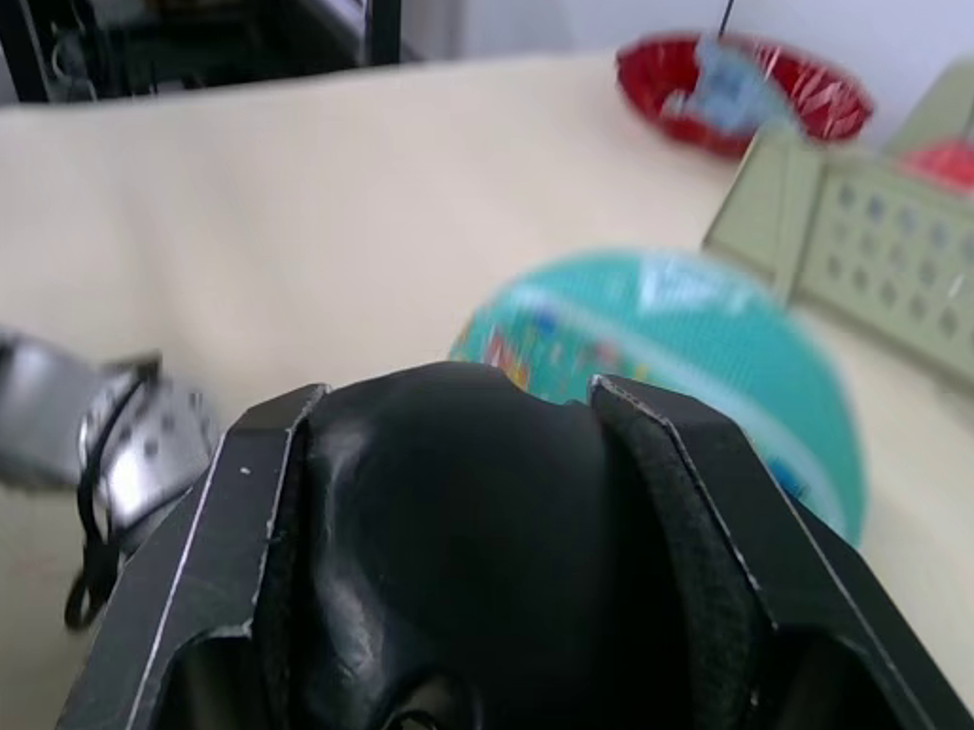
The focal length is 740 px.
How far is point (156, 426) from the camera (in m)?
0.299
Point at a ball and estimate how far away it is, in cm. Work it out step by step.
Location: (681, 324)
Endpoints: (520, 280), (856, 435)
Size in the image = sqrt((856 - 520)^2 + (435 - 280)^2) = 370 px
Real size ≈ 13.1 cm
Distance = focal length * real size / size in the image = 740 * 13.1 / 370 = 26.2 cm
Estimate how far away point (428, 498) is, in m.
0.072
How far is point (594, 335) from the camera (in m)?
0.256
